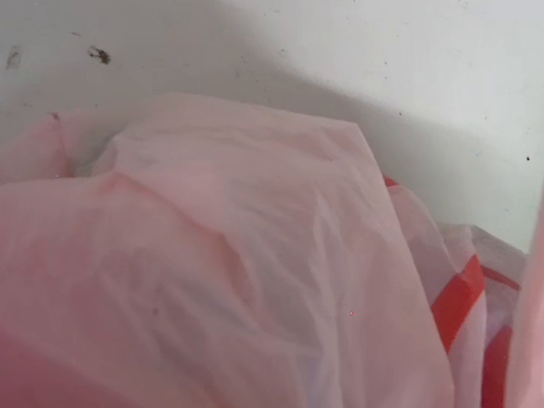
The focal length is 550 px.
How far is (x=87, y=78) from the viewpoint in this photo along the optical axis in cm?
18.4

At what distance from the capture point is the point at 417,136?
230 mm

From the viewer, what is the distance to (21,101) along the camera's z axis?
0.583 ft

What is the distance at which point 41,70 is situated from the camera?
0.180 m

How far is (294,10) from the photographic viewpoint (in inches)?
8.44

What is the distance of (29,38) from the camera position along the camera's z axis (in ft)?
0.590

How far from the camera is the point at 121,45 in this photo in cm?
18.9

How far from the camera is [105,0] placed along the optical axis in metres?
0.189

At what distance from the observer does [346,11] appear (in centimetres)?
22.3
